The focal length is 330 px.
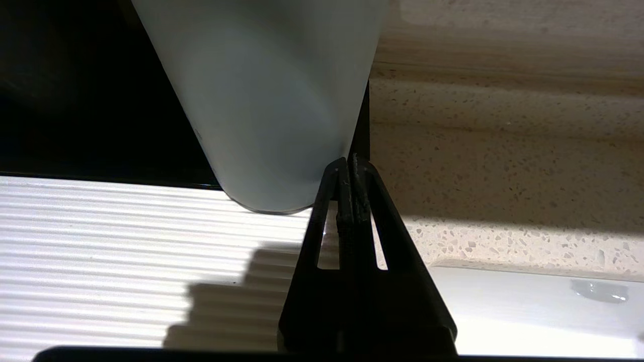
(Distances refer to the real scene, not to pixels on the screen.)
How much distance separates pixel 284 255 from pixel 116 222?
0.070 m

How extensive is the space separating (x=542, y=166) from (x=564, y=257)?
67 millimetres

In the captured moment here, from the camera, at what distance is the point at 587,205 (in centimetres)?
22.2

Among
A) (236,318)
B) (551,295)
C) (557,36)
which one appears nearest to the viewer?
(236,318)

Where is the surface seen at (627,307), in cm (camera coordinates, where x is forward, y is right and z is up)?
(24.1, 22.7, -9.0)

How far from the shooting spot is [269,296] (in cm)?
12.1

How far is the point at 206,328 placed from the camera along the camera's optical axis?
0.114 m

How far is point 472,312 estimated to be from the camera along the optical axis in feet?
0.823

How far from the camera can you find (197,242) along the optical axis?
13.0 centimetres

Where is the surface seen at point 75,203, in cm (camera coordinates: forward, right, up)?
(13.7, -10.4, -0.7)

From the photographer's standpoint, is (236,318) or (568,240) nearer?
(236,318)

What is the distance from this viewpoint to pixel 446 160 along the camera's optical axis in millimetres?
236

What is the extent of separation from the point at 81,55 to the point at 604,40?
0.926ft

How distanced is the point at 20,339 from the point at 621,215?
1.067 ft

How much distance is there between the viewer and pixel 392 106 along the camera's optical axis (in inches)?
9.47

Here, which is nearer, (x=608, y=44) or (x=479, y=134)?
(x=608, y=44)

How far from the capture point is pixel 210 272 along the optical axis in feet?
0.407

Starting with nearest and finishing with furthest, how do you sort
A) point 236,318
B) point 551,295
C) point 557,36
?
point 236,318 < point 557,36 < point 551,295

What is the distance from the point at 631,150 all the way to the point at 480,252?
0.498ft

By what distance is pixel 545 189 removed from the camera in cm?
22.6

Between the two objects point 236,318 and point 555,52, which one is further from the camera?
point 555,52

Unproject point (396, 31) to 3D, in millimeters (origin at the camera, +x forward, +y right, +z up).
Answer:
(202, 46, 96)

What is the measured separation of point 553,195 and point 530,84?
7.9cm
